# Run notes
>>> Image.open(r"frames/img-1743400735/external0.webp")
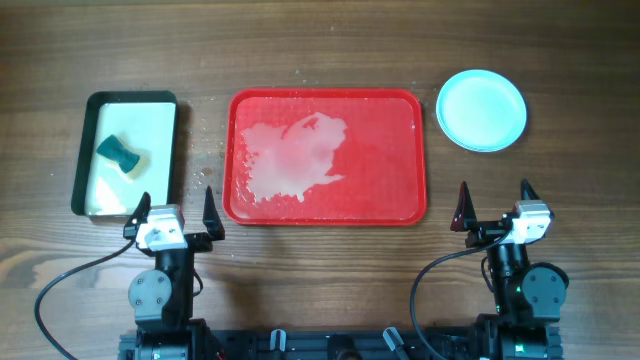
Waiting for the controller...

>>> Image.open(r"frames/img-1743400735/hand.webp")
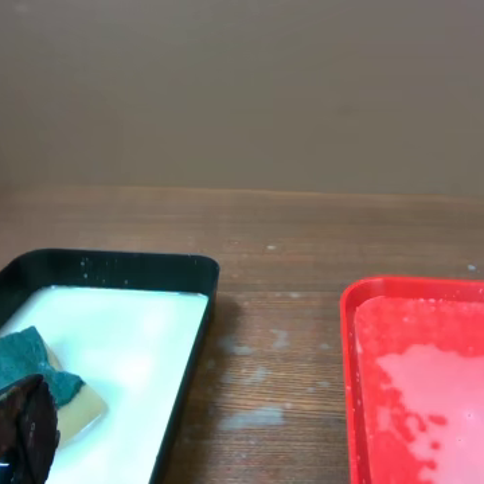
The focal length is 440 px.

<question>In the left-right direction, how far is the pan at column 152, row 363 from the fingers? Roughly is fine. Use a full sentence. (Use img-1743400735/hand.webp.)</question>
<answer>The off-center distance of the pan at column 152, row 363 from the gripper centerline is 9 centimeters left.</answer>
